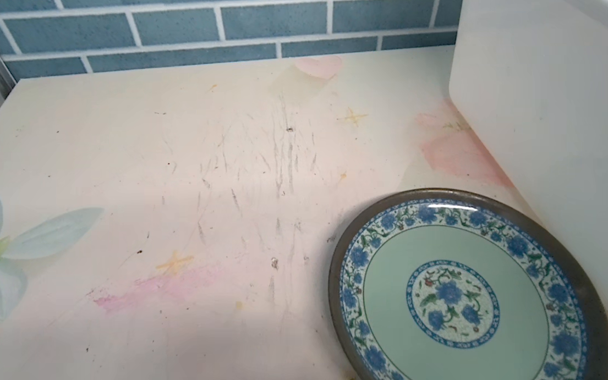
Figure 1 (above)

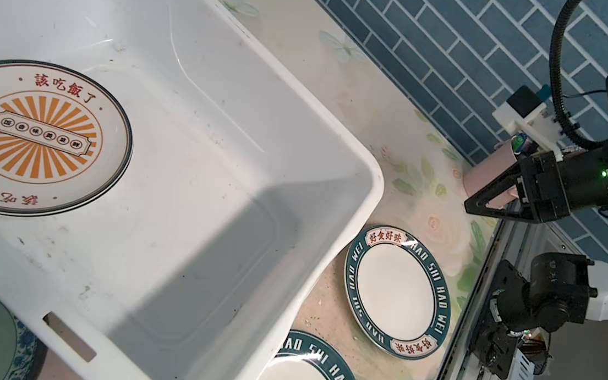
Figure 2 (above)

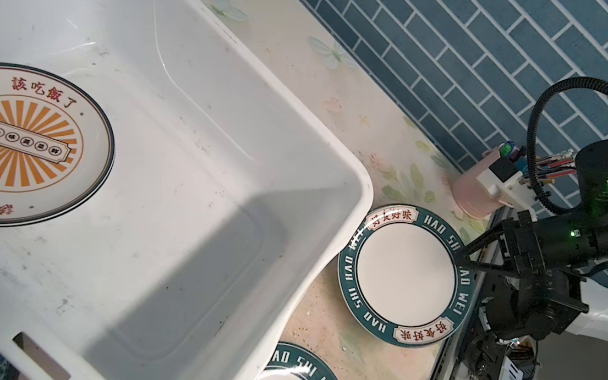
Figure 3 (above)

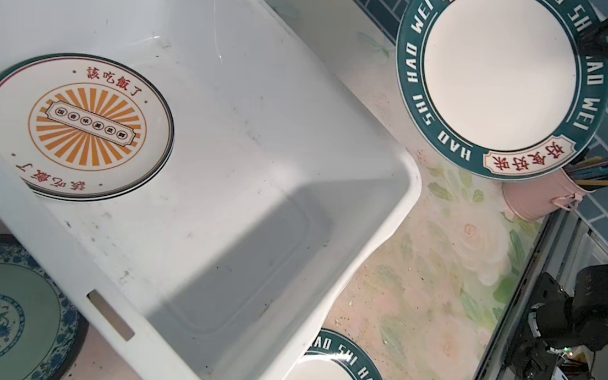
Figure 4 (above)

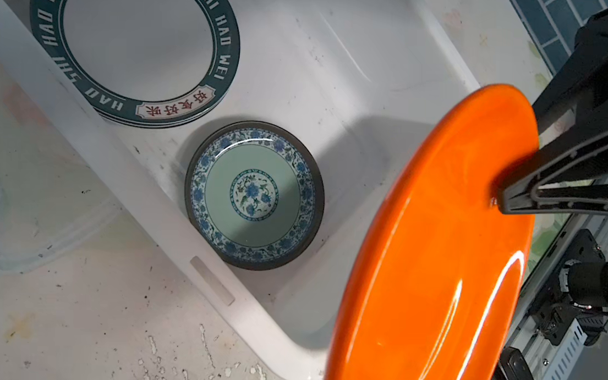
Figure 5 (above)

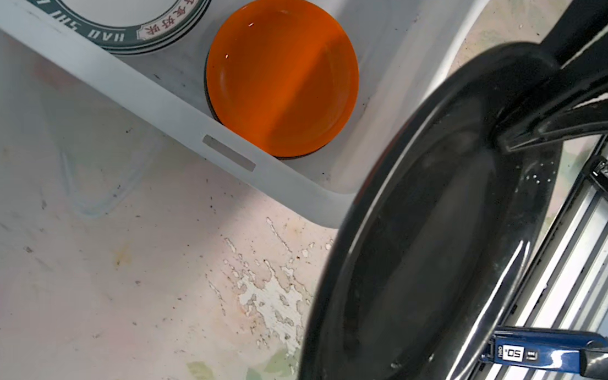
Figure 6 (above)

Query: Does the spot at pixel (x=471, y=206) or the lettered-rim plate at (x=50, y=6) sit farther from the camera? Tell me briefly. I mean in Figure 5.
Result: Farther: the lettered-rim plate at (x=50, y=6)
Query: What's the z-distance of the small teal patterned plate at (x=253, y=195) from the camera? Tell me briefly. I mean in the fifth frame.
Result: Estimated at 40.8cm.
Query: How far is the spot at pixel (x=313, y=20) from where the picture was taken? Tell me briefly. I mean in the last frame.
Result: Roughly 37.3cm from the viewpoint.
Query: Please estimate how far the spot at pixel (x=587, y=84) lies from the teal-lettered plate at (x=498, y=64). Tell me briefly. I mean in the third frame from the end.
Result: Around 7.3cm, point to point.
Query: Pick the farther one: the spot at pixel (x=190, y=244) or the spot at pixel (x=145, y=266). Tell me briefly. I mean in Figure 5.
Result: Farther: the spot at pixel (x=145, y=266)
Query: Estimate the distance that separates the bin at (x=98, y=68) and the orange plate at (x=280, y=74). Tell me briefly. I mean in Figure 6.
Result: Estimated: 18.1cm.
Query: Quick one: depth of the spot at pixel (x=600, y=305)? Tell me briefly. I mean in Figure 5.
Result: Somewhere near 51.7cm.
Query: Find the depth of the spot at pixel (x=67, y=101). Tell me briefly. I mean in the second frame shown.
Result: About 42.4cm from the camera.
